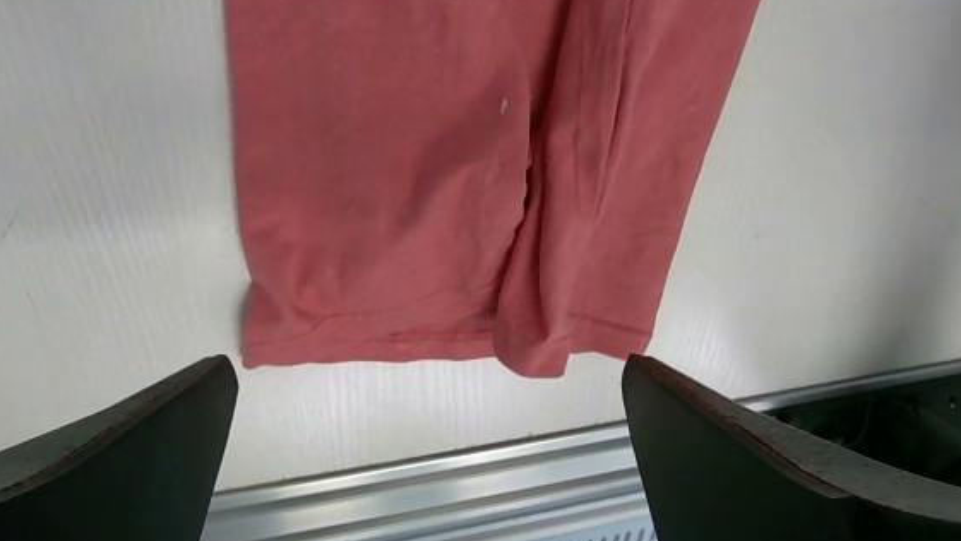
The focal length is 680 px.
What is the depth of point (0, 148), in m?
0.28
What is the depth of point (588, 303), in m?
0.36
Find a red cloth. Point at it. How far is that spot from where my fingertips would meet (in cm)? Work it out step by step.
Where the fingertips would meet: pixel (405, 379), depth: about 14.9 cm
Red cloth: pixel (485, 57), depth: about 28.7 cm
Forward = object depth - fingertip depth = 28.7 - 14.9 = 13.8 cm
Right of the fingertips: about 3.3 cm
Down from the fingertips: about -12.3 cm
Straight-line distance = sqrt(forward^2 + right^2 + down^2) = sqrt(13.8^2 + 3.3^2 + (-12.3)^2) = 18.8 cm
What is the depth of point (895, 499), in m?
0.07
